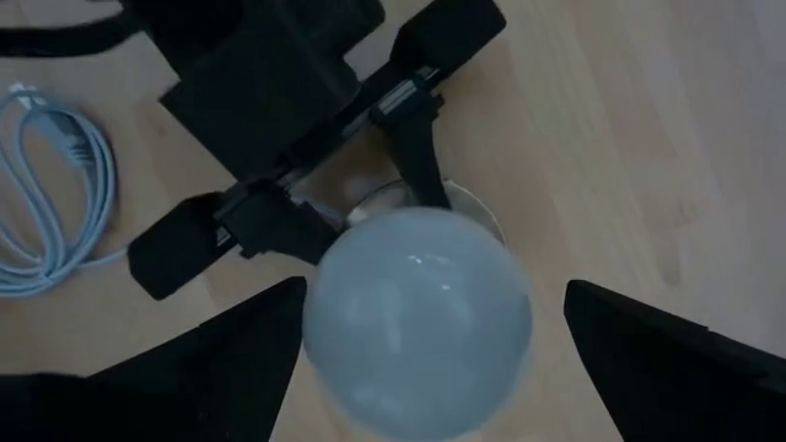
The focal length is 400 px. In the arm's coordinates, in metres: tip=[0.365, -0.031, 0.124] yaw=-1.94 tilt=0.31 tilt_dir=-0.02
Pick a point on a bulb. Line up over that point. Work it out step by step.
Bulb: pixel (419, 314)
Going straight down, the gripper lands at: (434, 290)
Error right in the picture: about -0.003 m
Error up in the picture: about -0.002 m
Picture right, in the arm's axes = (cos(yaw), sin(yaw)) = (cos(-1.94), sin(-1.94)) = (-0.361, -0.933)
Picture up, in the arm's axes = (-sin(yaw), cos(yaw)) = (0.933, -0.361)
Move = error right * picture right + error up * picture up = -0.003 * (-0.361, -0.933) + (-0.002) * (0.933, -0.361) = (-0.001, 0.004) m
Target = tip + move = (0.365, -0.031) + (-0.001, 0.004) = (0.364, -0.027) m
Distance to move = sqrt((-0.001)^2 + 0.004^2) = 0.004 m
Lined up to begin with (within 0.02 m)? 0.004 < 0.02, so yes
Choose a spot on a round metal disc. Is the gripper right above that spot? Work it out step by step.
Round metal disc: pixel (391, 197)
Going straight down, the gripper lands at: (434, 290)
Error right in the picture: about -0.028 m
Error up in the picture: about 0.025 m
Picture right, in the arm's axes = (cos(yaw), sin(yaw)) = (cos(-1.94), sin(-1.94)) = (-0.361, -0.933)
Picture up, in the arm's axes = (-sin(yaw), cos(yaw)) = (0.933, -0.361)
Move = error right * picture right + error up * picture up = -0.028 * (-0.361, -0.933) + 0.025 * (0.933, -0.361) = (0.033, 0.017) m
Target = tip + move = (0.365, -0.031) + (0.033, 0.017) = (0.398, -0.014) m
Distance to move = sqrt(0.033^2 + 0.017^2) = 0.037 m
Lined up (within 0.02 m)? 0.037 >= 0.02, so no
